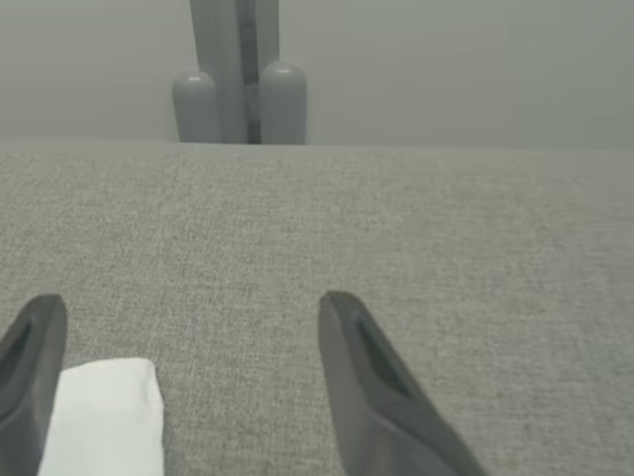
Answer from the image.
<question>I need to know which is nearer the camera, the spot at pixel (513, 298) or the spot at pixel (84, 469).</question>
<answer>It looks like the spot at pixel (84, 469) is nearer.</answer>
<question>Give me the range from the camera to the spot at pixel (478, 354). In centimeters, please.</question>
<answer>Roughly 16.9 cm.</answer>
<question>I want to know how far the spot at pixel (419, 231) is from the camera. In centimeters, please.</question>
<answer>Its depth is about 20.6 cm.</answer>
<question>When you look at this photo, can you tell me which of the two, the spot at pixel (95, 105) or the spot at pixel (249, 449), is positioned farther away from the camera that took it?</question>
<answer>The farther one is the spot at pixel (95, 105).</answer>
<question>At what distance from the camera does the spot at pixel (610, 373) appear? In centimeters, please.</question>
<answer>The depth is 16.6 cm.</answer>
